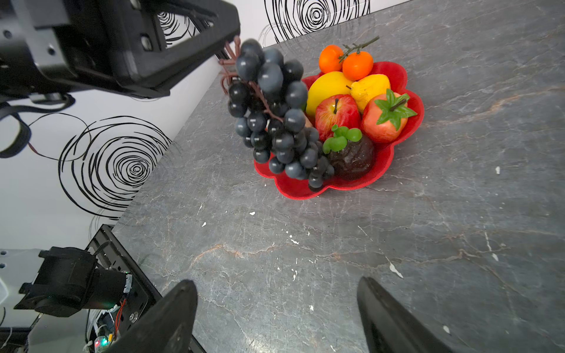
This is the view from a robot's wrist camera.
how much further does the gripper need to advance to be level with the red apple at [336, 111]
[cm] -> roughly 22.7 centimeters
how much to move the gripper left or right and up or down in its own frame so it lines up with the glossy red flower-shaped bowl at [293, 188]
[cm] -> right by 2.8 centimeters, down by 5.7 centimeters
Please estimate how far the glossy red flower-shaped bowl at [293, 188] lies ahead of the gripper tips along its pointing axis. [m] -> roughly 0.186 meters
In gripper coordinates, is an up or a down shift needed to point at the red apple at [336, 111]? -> up
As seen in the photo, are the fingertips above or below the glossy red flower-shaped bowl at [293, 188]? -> below
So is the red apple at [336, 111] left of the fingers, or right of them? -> right
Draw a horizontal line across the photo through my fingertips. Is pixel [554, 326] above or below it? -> below
